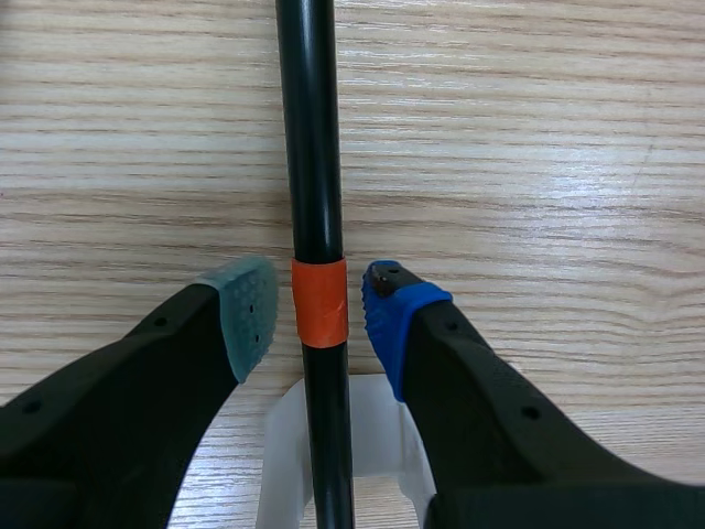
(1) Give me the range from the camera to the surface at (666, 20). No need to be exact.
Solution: Approx. 4 in
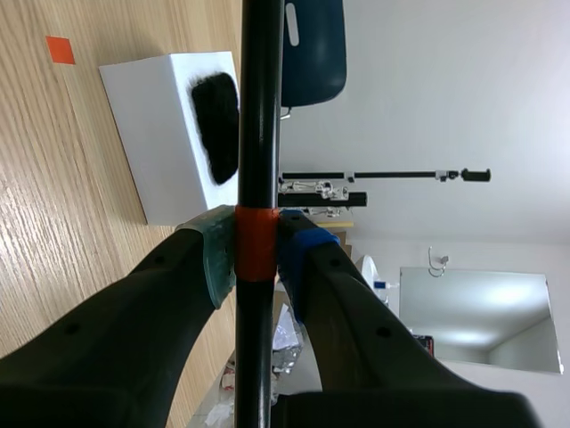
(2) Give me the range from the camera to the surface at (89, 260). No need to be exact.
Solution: Approx. 12 in
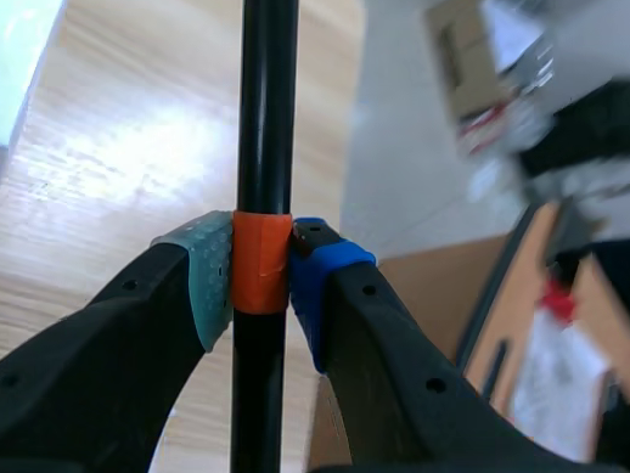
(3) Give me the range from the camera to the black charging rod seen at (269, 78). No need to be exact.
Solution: Approx. 4 in
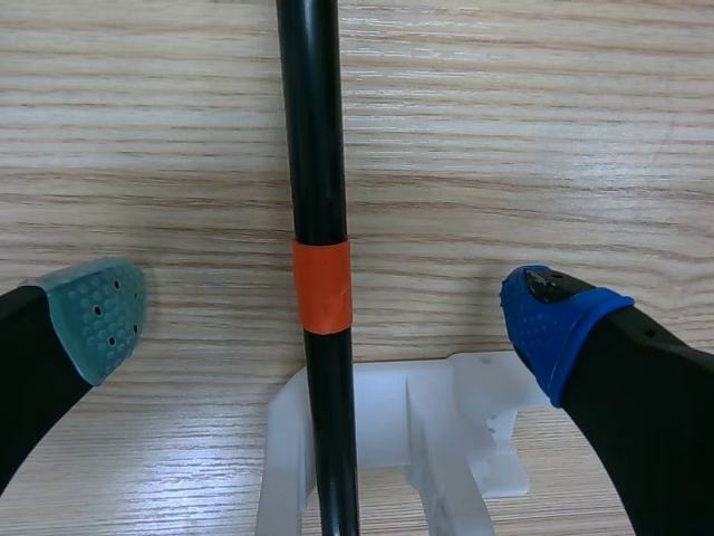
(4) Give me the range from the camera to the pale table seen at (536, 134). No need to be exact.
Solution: Approx. 5 in
